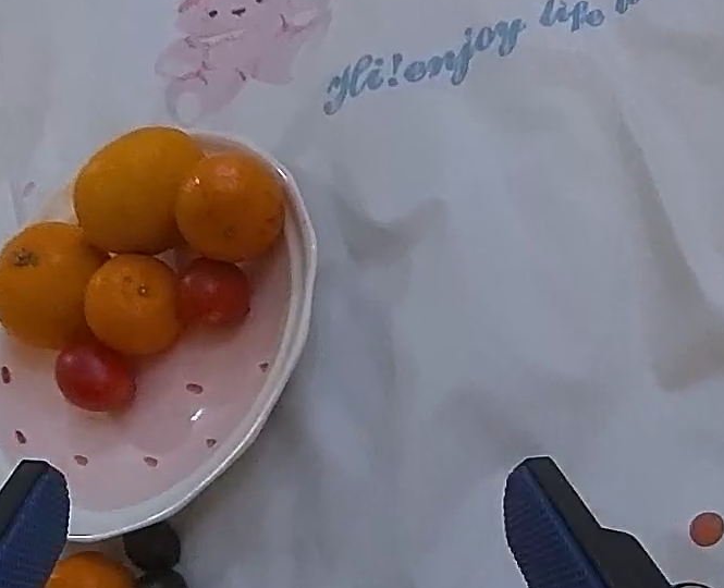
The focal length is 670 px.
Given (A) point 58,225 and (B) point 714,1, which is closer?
(B) point 714,1

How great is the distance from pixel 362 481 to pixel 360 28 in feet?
0.687

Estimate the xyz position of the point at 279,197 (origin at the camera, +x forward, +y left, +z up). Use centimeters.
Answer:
(26.3, 3.2, 3.8)

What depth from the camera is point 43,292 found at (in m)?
0.275

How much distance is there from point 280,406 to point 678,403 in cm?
14.6

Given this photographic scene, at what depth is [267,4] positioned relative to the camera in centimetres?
35.2

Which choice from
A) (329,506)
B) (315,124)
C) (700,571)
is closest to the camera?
(700,571)

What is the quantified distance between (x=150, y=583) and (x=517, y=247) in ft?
0.606

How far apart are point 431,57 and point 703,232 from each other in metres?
0.142

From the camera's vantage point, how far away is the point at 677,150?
0.740ft

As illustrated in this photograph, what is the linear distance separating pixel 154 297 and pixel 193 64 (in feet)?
0.512

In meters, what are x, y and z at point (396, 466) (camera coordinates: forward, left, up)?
(0.226, -0.013, -0.059)

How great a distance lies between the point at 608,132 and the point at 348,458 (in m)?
0.156

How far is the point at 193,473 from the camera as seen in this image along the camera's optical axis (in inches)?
9.19

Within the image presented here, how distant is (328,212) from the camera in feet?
0.916

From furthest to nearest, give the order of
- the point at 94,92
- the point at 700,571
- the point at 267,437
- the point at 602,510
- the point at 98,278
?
the point at 94,92 > the point at 98,278 > the point at 267,437 > the point at 602,510 > the point at 700,571

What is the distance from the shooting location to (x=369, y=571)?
0.214 meters

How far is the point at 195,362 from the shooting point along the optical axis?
28.3cm

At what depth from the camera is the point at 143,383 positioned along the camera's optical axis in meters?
0.288

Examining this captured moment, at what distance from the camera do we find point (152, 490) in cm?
24.9

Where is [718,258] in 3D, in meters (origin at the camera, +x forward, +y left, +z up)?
(0.205, -0.122, 0.012)

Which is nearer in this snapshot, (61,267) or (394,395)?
(394,395)

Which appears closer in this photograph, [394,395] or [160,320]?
[394,395]
